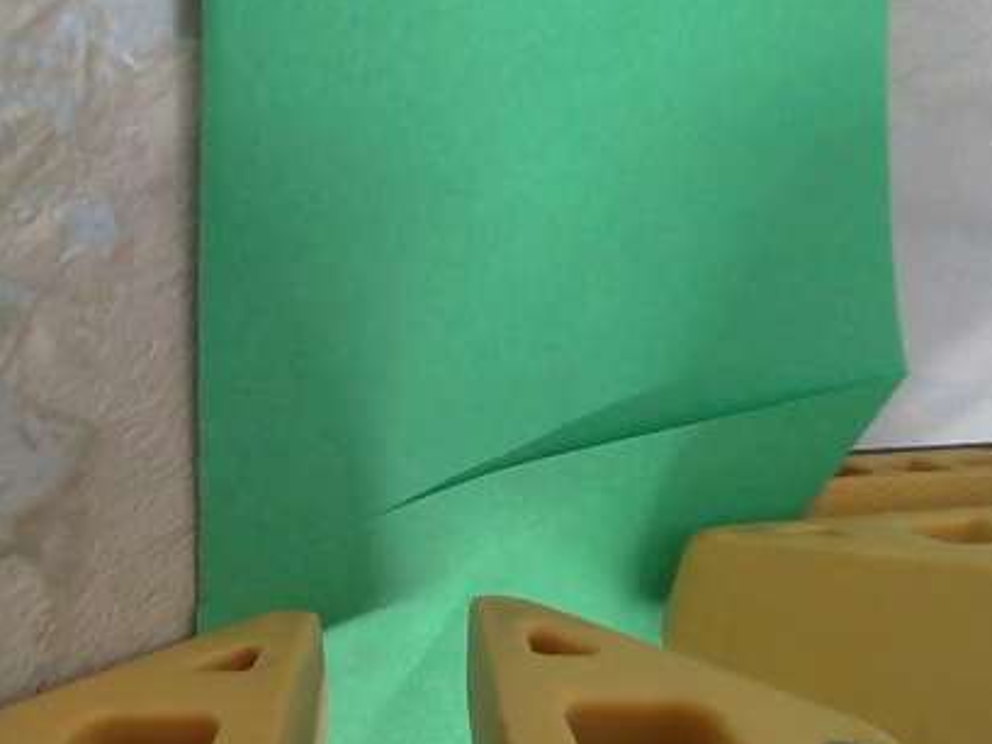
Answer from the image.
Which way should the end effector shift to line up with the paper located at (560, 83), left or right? The paper located at (560, 83) is positioned to the gripper's right.
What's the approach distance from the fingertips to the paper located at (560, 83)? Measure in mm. Along the tool axis, the paper located at (560, 83) sits beyond the tool tip by 26 millimetres.
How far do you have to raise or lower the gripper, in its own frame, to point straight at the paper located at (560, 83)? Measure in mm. The up/down move of the end effector in its own frame that lines it up with the paper located at (560, 83) is 49 millimetres up.
